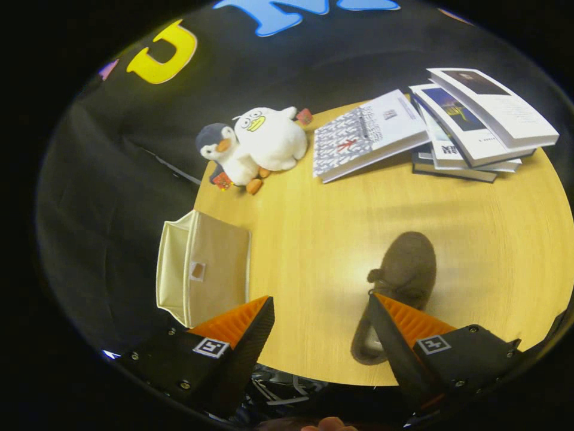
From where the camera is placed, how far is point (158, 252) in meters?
0.901

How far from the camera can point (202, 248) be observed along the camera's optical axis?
359mm

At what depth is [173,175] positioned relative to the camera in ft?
3.271

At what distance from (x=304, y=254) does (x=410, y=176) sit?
0.273m

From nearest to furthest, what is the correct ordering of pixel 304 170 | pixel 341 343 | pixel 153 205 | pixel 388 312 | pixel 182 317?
pixel 388 312, pixel 341 343, pixel 182 317, pixel 304 170, pixel 153 205

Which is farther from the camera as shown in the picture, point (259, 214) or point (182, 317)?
point (259, 214)

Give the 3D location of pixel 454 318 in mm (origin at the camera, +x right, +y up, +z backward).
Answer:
(254, -187, -180)

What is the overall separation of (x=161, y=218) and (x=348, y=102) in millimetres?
1069

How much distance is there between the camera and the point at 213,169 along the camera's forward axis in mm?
799

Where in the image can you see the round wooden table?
(489, 239)

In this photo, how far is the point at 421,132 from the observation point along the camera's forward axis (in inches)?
9.18

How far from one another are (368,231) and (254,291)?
0.300m

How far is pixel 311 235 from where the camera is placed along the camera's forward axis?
0.391m

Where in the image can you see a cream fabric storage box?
(205, 269)

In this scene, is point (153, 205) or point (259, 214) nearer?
point (259, 214)

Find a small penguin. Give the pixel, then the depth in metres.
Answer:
(226, 157), 0.454 metres

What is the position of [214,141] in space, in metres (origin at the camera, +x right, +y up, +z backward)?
(-0.176, 0.196, -0.410)

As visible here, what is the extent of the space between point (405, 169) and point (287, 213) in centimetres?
27.6

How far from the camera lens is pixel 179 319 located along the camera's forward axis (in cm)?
30.1

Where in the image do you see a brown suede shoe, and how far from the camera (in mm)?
[402,275], 207 mm

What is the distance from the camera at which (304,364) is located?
296 millimetres

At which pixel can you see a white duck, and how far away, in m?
(271,139), 0.415 m

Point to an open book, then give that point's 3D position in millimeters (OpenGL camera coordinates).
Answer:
[366,134], at (145, 179, -323)
